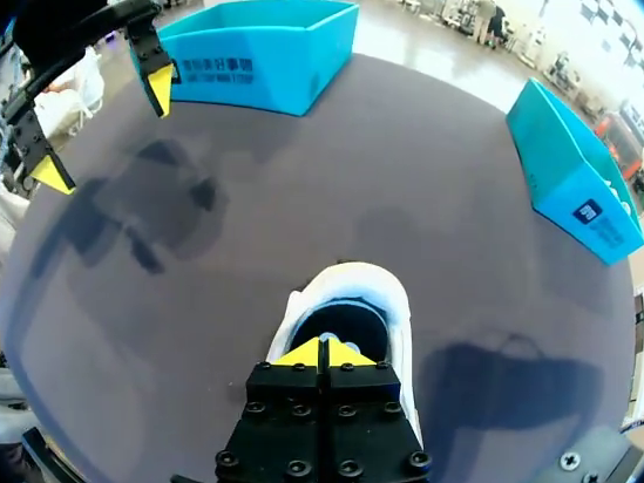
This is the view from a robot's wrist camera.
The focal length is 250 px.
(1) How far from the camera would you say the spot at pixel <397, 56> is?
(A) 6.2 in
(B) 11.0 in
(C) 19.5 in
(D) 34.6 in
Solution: C
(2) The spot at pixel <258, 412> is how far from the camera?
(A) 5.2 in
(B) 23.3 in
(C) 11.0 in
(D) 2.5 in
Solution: D
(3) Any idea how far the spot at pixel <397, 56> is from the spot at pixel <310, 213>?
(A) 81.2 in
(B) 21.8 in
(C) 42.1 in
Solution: B
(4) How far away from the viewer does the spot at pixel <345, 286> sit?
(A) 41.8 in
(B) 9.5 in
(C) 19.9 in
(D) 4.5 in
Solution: D
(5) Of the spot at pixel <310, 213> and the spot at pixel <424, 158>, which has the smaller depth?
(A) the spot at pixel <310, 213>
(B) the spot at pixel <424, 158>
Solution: A
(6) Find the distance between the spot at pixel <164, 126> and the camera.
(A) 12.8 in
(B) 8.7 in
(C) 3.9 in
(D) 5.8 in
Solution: A
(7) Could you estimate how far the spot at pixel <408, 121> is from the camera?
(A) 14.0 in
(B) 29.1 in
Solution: A
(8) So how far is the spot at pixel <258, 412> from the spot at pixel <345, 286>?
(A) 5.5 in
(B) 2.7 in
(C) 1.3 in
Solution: B
